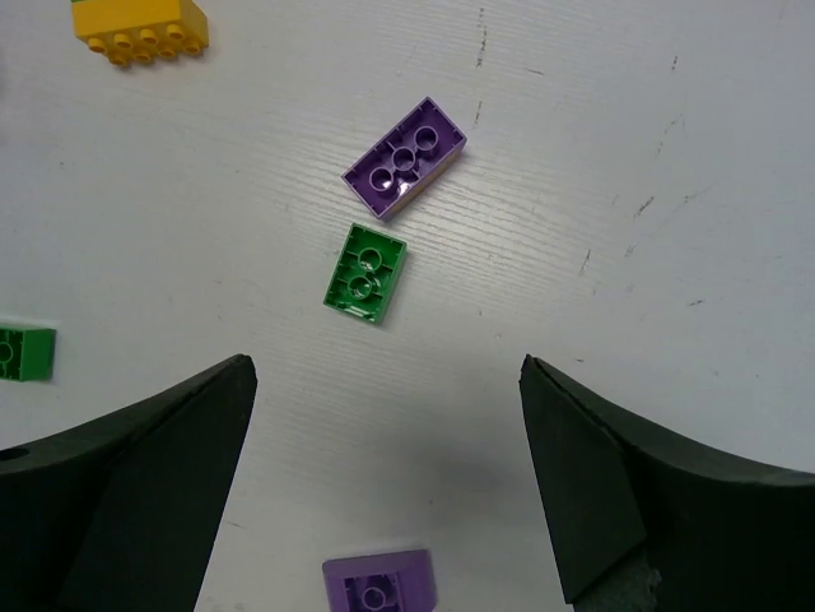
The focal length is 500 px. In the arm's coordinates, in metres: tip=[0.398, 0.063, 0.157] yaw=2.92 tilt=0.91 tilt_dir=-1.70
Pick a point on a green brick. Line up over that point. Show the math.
Green brick: pixel (367, 273)
Going straight down, the gripper lands at: (425, 346)
Error right in the picture: about -0.031 m
Error up in the picture: about 0.040 m
Picture right, in the arm's axes = (cos(yaw), sin(yaw)) = (cos(2.92), sin(2.92)) = (-0.976, 0.220)
Picture up, in the arm's axes = (-sin(yaw), cos(yaw)) = (-0.220, -0.976)
Move = error right * picture right + error up * picture up = -0.031 * (-0.976, 0.220) + 0.040 * (-0.220, -0.976) = (0.021, -0.046) m
Target = tip + move = (0.398, 0.063) + (0.021, -0.046) = (0.419, 0.017) m
Length of the move = sqrt(0.021^2 + (-0.046)^2) = 0.051 m
Lined up already (within 0.02 m)? 0.051 >= 0.02, so no
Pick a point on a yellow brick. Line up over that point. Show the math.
Yellow brick: pixel (139, 27)
Going straight down, the gripper lands at: (425, 346)
Error right in the picture: about -0.156 m
Error up in the picture: about 0.176 m
Picture right, in the arm's axes = (cos(yaw), sin(yaw)) = (cos(2.92), sin(2.92)) = (-0.976, 0.220)
Picture up, in the arm's axes = (-sin(yaw), cos(yaw)) = (-0.220, -0.976)
Move = error right * picture right + error up * picture up = -0.156 * (-0.976, 0.220) + 0.176 * (-0.220, -0.976) = (0.114, -0.206) m
Target = tip + move = (0.398, 0.063) + (0.114, -0.206) = (0.512, -0.143) m
Length of the move = sqrt(0.114^2 + (-0.206)^2) = 0.235 m
Lined up already (within 0.02 m)? 0.235 >= 0.02, so no
